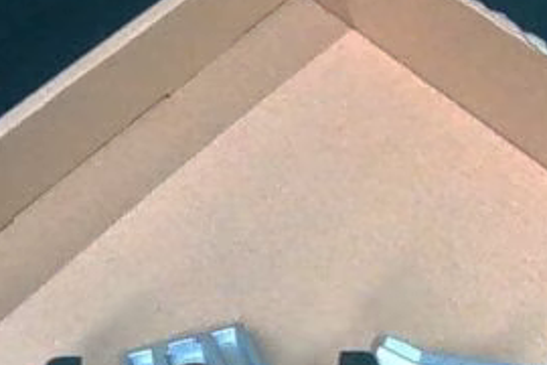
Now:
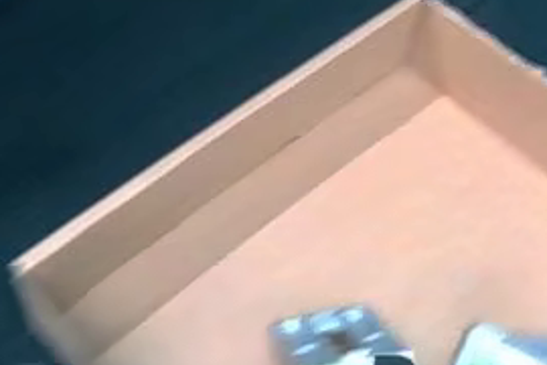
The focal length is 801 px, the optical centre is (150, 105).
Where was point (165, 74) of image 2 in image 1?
out of view
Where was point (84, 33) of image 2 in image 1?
out of view
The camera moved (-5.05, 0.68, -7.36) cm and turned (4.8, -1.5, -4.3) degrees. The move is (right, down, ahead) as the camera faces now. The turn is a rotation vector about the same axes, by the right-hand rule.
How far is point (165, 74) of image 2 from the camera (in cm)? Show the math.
Match in image 1: out of view, so can't triangulate
Depth ≈ 35.2 cm
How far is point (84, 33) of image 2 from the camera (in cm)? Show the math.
Match in image 1: out of view, so can't triangulate
Depth ≈ 36.6 cm
